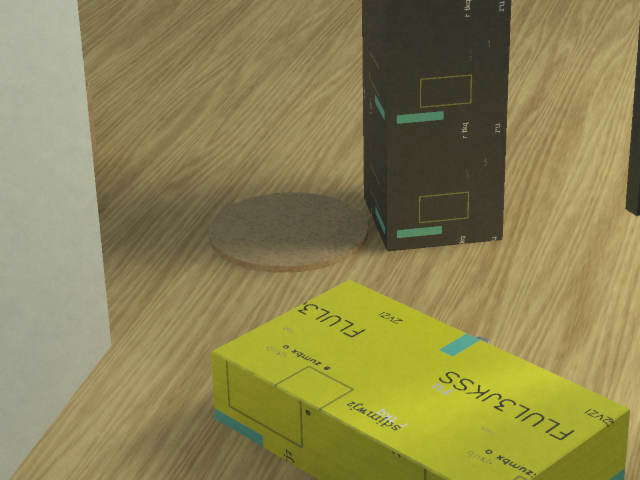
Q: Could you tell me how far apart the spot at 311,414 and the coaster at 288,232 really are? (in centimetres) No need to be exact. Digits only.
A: 23
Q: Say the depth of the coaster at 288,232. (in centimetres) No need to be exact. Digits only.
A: 90
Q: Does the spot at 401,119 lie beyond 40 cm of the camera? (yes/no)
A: Yes.
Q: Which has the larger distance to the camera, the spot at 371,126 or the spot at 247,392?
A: spot at 371,126
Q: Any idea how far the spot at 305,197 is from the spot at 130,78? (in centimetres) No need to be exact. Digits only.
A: 24
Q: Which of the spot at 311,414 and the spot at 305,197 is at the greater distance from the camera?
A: spot at 305,197
